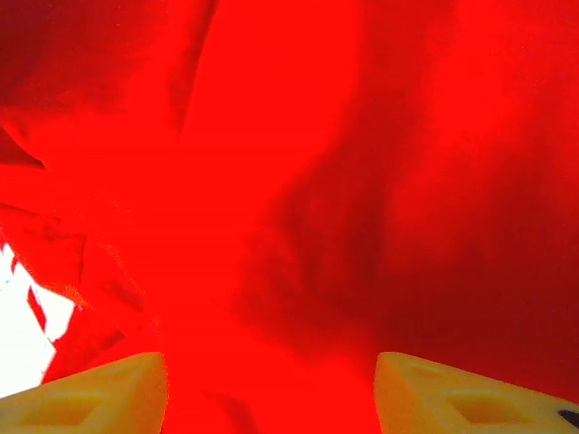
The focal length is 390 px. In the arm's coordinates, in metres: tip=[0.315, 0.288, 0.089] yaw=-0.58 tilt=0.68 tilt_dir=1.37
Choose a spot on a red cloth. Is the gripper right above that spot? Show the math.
Red cloth: pixel (292, 184)
Where the gripper would land: (314, 342)
Error right in the picture ≈ -0.003 m
Error up in the picture ≈ 0.060 m
Picture right, in the arm's axes = (cos(yaw), sin(yaw)) = (cos(-0.58), sin(-0.58)) = (0.836, -0.548)
Picture up, in the arm's axes = (-sin(yaw), cos(yaw)) = (0.548, 0.836)
Move = error right * picture right + error up * picture up = -0.003 * (0.836, -0.548) + 0.060 * (0.548, 0.836) = (0.030, 0.052) m
Goal = tip + move = (0.315, 0.288) + (0.030, 0.052) = (0.345, 0.340) m
Length of the move = sqrt(0.030^2 + 0.052^2) = 0.060 m
Lined up (within 0.02 m)? 0.060 >= 0.02, so no
